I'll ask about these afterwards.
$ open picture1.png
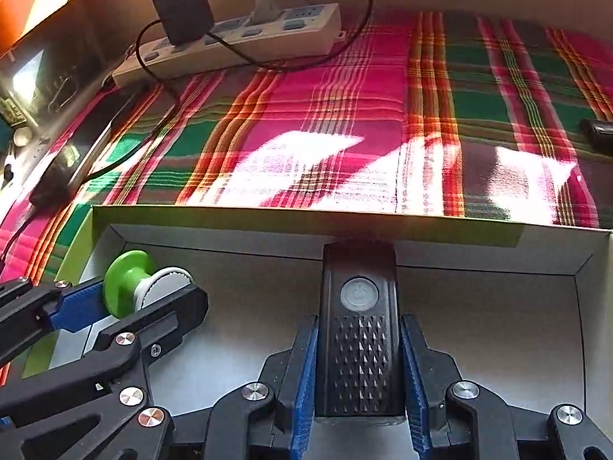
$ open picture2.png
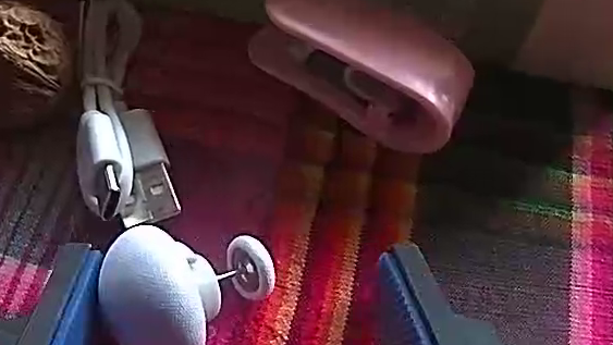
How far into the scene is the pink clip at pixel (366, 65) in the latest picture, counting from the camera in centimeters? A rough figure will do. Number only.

13

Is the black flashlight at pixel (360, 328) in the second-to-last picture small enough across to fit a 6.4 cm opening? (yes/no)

Yes

